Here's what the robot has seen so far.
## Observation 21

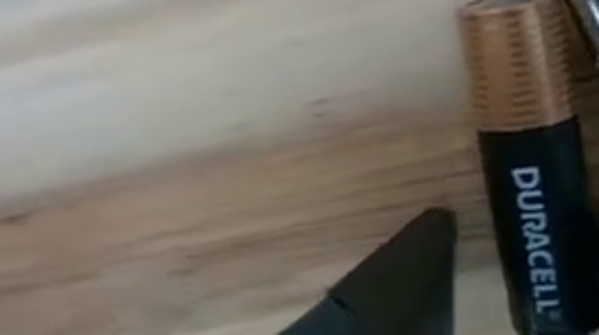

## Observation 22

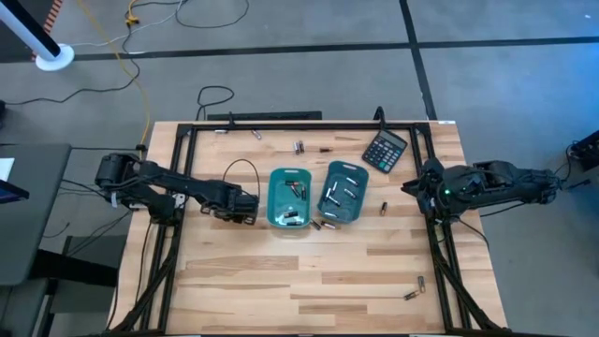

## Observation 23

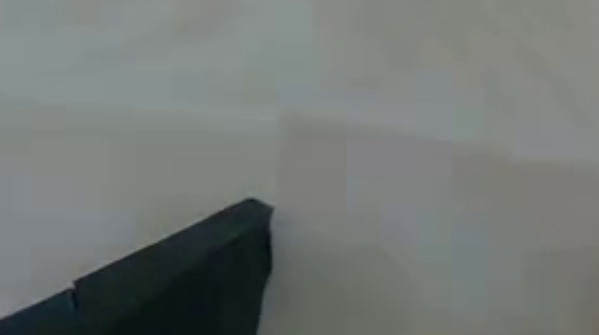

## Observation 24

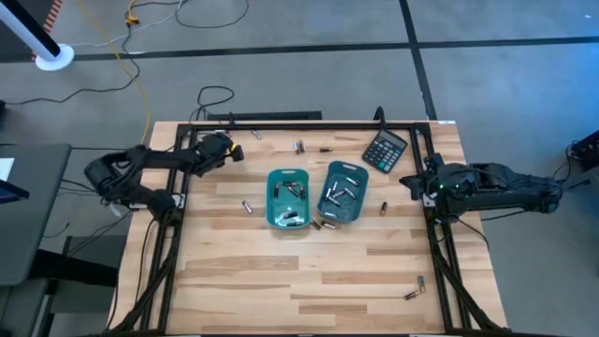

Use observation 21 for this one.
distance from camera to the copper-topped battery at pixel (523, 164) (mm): 91
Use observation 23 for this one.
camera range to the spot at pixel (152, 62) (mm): 114
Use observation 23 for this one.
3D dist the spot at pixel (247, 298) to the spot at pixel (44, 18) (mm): 52
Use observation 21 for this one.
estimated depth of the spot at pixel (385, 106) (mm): 103
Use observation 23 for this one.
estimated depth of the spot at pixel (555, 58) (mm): 115
